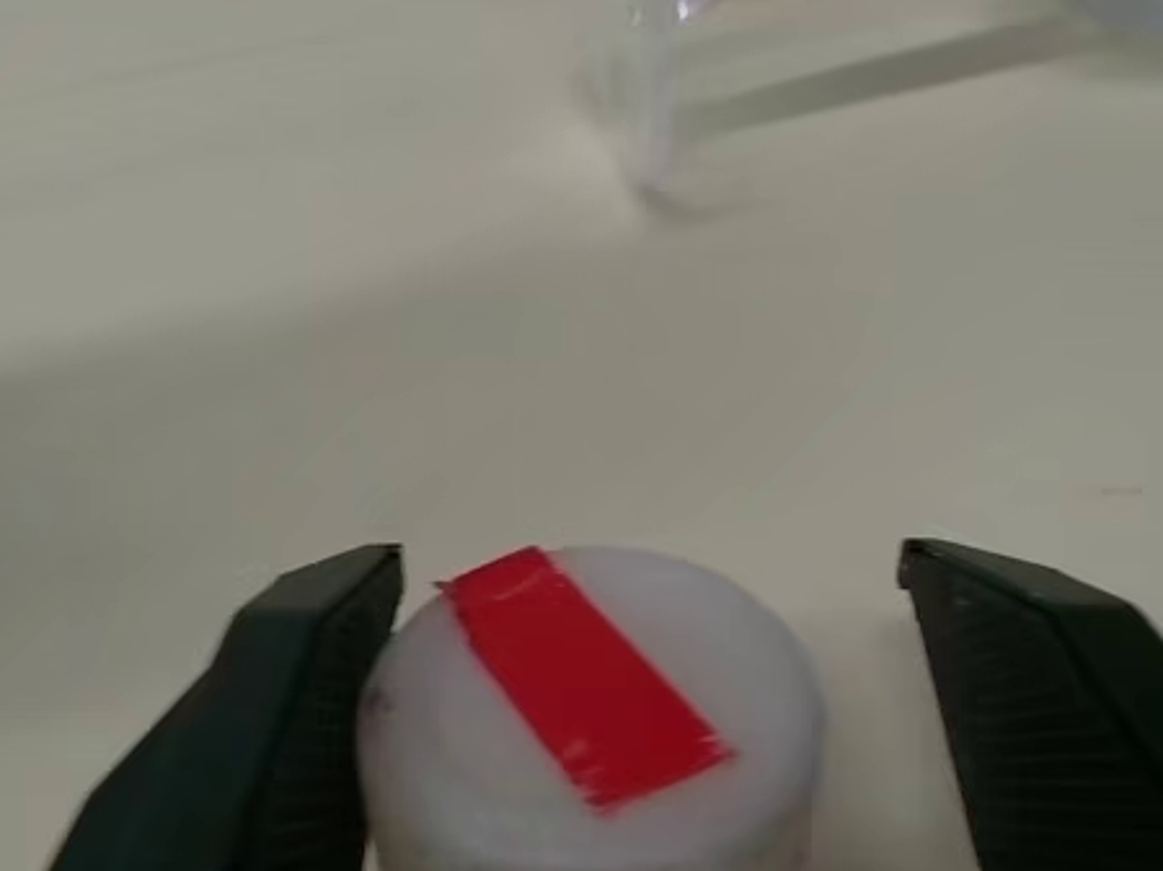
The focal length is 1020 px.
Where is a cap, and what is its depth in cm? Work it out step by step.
Location: (590, 768)
Opposite edges: (363, 776), (815, 776)
Span in the image = 815 - 363 = 452 px
True span ~ 3.5 cm
Depth = focal length * true span / span in the image = 1020 * 3.5 / 452 = 7.9 cm
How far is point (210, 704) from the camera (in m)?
0.072
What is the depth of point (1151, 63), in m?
0.195
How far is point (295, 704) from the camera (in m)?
0.072
